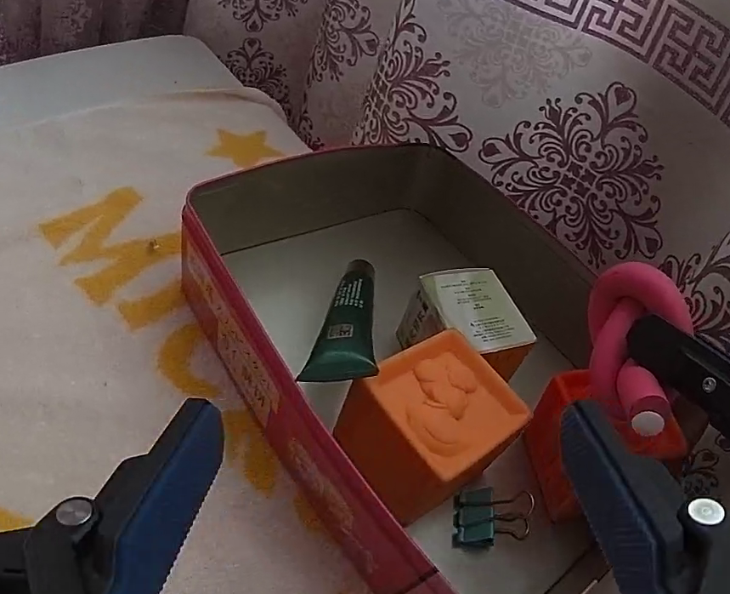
Judging from the image, how far is the white-and-yellow towel @ (60, 346) from the surface at (19, 511)? Answer in a sentence.
A string stretched from the white-and-yellow towel @ (60, 346) to the surface at (19, 511) would measure 8.8 centimetres.
Let me know the depth of the teal binder clip @ (481, 518). Answer in a sentence.
From where the picture was taken, the teal binder clip @ (481, 518) is about 21.2 centimetres away.
Does the surface at (442, 6) or the red tin @ (247, 389) sit farther from the camera? Answer in a sentence.
Measured from the camera, the farther of the surface at (442, 6) and the red tin @ (247, 389) is the surface at (442, 6).
What is the depth value of the surface at (294, 144)? Answer in a sentence.
From the lens, the surface at (294, 144) is about 39.1 centimetres away.
The dark green tube @ (345, 325) — depth? Answer in a sentence.
In camera coordinates, the dark green tube @ (345, 325) has a depth of 21.1 centimetres.
Tell me: the surface at (40, 353) or the surface at (550, 282), which is nearer the camera? Answer in a sentence.
Measured from the camera, the closer of the surface at (40, 353) and the surface at (550, 282) is the surface at (40, 353).
The teal binder clip @ (481, 518) is how far from the red tin @ (247, 389)? Answer in a sentence.
The red tin @ (247, 389) and the teal binder clip @ (481, 518) are 11.8 centimetres apart.
I want to know how far the white-and-yellow towel @ (60, 346) is from the camera. Answer in a sentence.
The estimated depth of the white-and-yellow towel @ (60, 346) from the camera is 22.9 centimetres.
